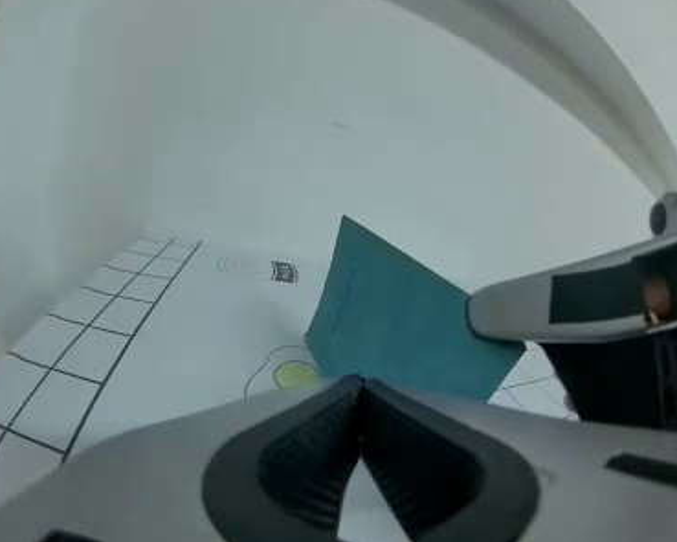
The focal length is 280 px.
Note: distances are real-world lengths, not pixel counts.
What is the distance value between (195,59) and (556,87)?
93.2 cm

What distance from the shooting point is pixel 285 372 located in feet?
0.89

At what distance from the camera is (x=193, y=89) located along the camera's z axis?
415 millimetres

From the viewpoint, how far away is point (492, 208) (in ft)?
2.17

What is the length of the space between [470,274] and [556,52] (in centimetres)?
72.3

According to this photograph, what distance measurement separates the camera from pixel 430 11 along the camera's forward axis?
43.2 cm

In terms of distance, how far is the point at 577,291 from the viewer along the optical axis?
0.282 feet

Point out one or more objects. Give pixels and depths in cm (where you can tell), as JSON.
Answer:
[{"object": "green printed circle", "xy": [296, 375], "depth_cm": 26.9}, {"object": "blue cover", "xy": [404, 315]}]

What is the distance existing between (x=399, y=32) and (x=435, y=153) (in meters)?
0.28

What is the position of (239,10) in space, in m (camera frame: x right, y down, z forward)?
(-0.194, -0.473, 0.371)

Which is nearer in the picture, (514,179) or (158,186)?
(158,186)

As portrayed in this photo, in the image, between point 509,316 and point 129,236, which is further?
point 129,236

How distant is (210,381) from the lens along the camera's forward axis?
0.767 ft

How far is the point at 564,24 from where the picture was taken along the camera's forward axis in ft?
1.33

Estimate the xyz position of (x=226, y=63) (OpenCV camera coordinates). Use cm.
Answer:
(-21.2, -37.3, 40.9)

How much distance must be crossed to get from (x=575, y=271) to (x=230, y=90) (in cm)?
56.0

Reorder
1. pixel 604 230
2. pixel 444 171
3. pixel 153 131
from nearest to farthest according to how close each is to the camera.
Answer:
pixel 153 131, pixel 444 171, pixel 604 230

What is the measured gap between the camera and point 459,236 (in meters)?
0.67
